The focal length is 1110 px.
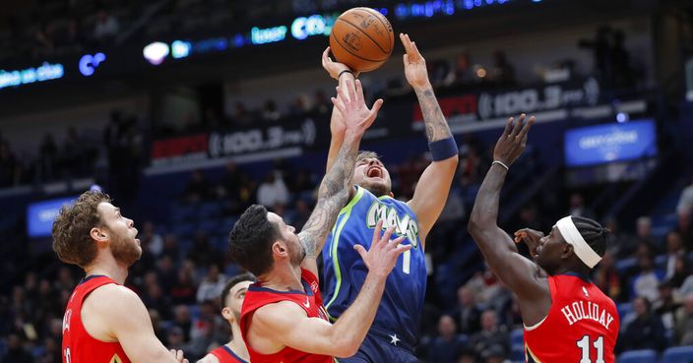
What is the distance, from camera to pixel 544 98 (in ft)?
62.3

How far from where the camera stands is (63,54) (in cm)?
2267

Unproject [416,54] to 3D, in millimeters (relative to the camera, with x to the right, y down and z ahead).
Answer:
(381, -687, 6008)

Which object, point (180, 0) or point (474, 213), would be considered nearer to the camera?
point (474, 213)

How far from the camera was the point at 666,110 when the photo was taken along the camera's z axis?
18844 mm

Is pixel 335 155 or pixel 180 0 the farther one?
pixel 180 0

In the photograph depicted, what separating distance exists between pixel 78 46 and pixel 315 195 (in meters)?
7.54

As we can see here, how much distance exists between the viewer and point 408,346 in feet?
18.9

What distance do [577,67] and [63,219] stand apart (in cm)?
1702

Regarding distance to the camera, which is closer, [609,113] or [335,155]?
[335,155]

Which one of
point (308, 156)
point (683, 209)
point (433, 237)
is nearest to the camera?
point (683, 209)

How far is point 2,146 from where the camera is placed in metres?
25.4

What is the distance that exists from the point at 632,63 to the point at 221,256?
27.1 ft

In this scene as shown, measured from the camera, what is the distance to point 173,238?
19.3 metres

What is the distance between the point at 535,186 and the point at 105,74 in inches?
364

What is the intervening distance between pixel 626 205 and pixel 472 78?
4.77m

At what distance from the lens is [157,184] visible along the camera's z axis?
23.3m

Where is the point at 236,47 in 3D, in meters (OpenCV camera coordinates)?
(-2.06, -2.51, 20.84)

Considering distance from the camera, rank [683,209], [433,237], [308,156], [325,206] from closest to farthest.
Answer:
[325,206]
[683,209]
[433,237]
[308,156]

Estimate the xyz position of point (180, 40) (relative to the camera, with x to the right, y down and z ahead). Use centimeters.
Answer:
(-319, -270, 2133)

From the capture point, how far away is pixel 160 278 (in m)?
17.9

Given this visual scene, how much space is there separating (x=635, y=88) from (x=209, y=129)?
27.7 feet

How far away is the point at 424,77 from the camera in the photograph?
19.7 feet
